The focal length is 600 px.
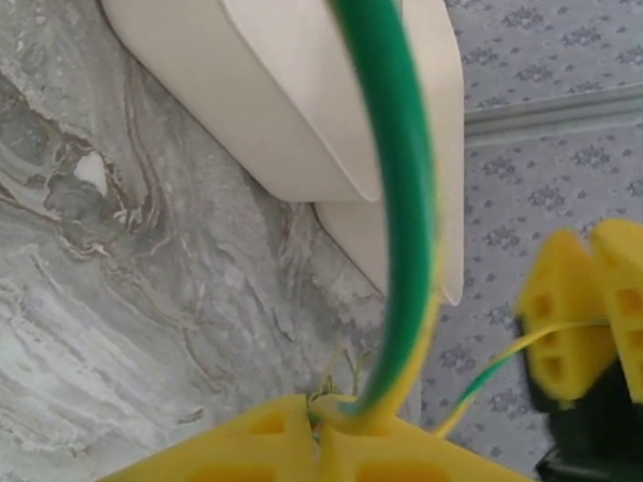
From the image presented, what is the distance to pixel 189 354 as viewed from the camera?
342mm

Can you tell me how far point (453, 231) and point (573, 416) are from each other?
46.5 centimetres

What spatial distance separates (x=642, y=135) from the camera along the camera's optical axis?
85.0 cm

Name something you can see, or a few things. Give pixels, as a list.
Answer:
- green-yellow cable (398, 146)

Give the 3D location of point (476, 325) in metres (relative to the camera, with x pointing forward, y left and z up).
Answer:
(0.842, -0.214, -0.115)

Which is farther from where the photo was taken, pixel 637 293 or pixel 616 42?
pixel 616 42

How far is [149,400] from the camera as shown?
0.309 metres

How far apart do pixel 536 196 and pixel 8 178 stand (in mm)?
778

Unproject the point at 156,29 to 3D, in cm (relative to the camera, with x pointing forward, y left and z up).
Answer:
(28.1, 7.9, 10.1)

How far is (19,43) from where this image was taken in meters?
0.248

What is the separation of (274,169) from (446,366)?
539 millimetres

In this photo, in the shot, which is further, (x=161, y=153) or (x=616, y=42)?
(x=616, y=42)

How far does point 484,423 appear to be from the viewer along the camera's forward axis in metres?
0.789

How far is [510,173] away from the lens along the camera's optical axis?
0.908 meters

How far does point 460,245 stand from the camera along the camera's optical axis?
26.73 inches

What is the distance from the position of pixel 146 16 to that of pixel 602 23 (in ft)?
2.158

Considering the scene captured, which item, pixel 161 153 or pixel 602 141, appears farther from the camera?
pixel 602 141

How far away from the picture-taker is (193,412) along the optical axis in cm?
34.3
